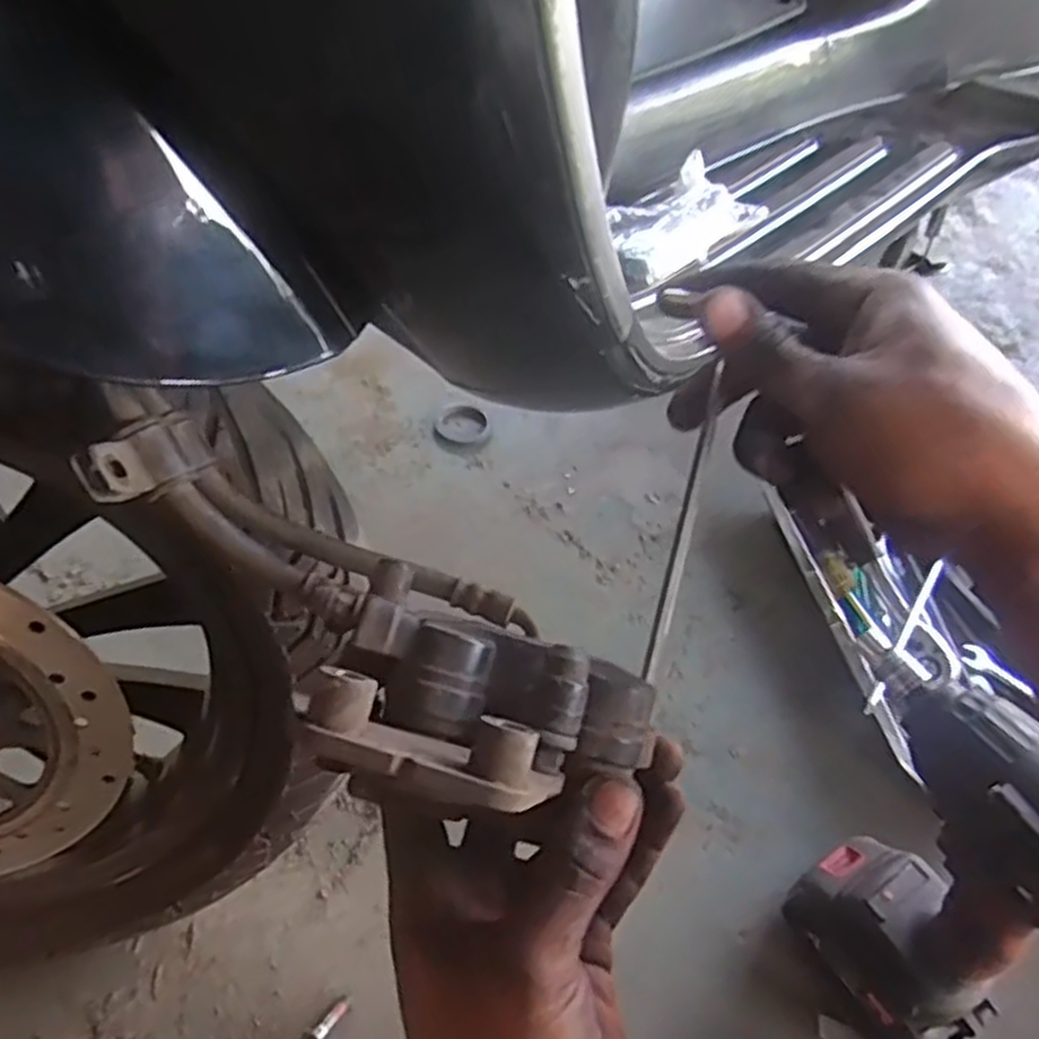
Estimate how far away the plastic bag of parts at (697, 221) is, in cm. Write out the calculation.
Edges: (632, 293), (760, 205)
True size ≈ 8.9 cm
Apparent size = sqrt((760 - 632)^2 + (293 - 205)^2) = 155 px
Focal length ≈ 820 px
Distance = focal length * true size / apparent size = 820 * 8.9 / 155 = 47.1 cm
